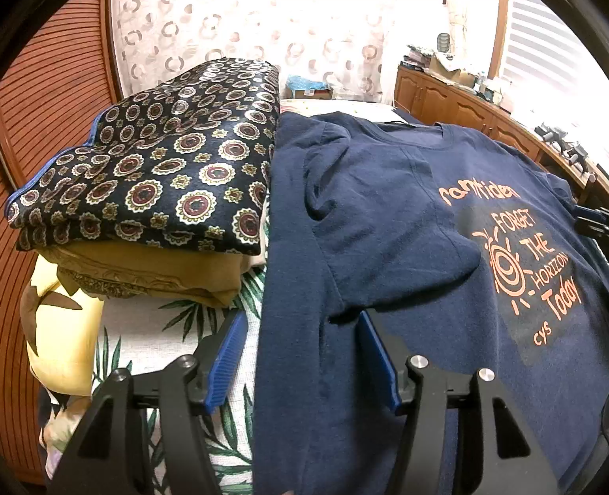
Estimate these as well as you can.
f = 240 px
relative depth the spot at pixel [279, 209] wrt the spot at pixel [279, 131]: -69 mm.
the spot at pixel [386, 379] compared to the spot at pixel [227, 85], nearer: The spot at pixel [386, 379].
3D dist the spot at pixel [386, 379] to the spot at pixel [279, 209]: 130 mm.
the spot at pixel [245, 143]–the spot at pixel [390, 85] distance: 2418 mm.
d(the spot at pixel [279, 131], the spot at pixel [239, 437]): 263 mm.
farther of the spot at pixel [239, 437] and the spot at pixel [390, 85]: The spot at pixel [390, 85].
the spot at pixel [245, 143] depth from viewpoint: 117 mm.
